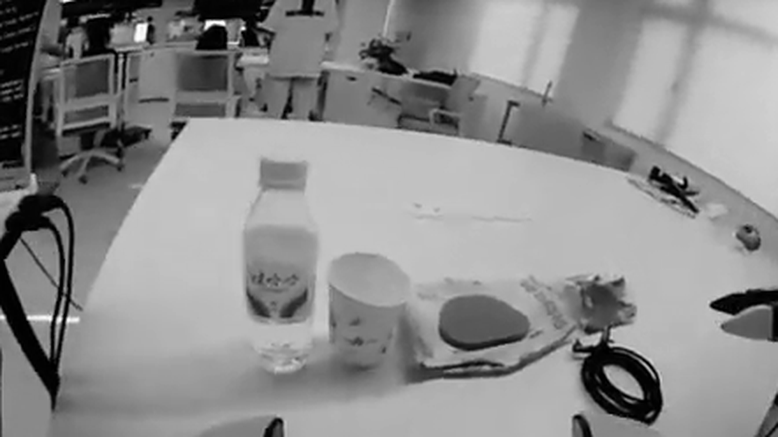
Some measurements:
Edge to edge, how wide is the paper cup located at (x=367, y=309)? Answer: roughly 5.7 cm
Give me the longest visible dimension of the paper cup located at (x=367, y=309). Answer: roughly 9.9 cm
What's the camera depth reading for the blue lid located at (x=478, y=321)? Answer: roughly 39.4 cm
